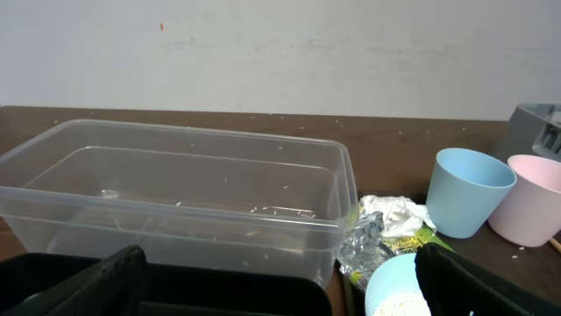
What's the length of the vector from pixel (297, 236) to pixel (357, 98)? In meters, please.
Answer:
Roughly 0.455 m.
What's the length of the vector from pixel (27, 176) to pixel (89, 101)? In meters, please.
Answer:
Roughly 0.387 m.
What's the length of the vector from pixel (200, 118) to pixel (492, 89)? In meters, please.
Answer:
Roughly 0.616 m.
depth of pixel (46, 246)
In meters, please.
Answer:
Roughly 0.267 m.
